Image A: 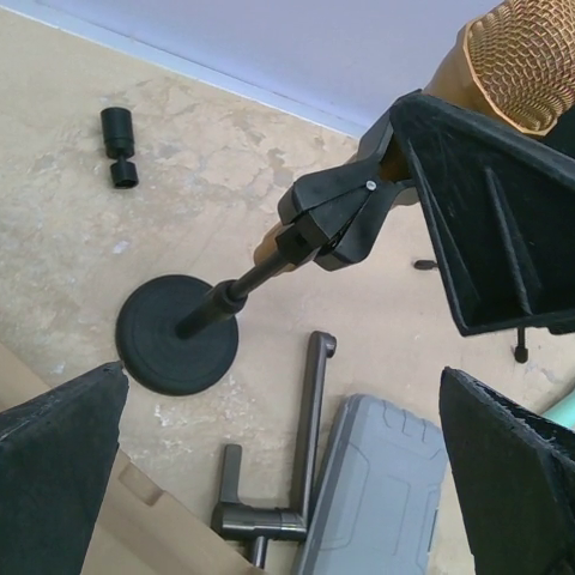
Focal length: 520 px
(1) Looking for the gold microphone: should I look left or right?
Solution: Right.
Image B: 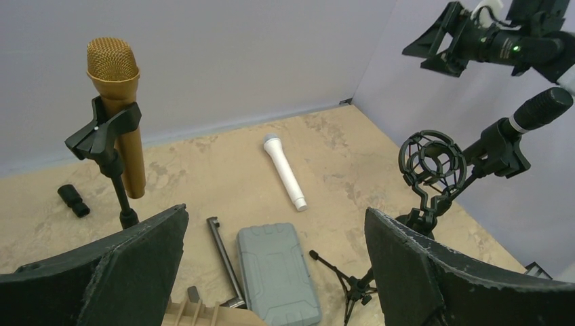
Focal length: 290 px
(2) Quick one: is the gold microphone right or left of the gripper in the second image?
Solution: Left.
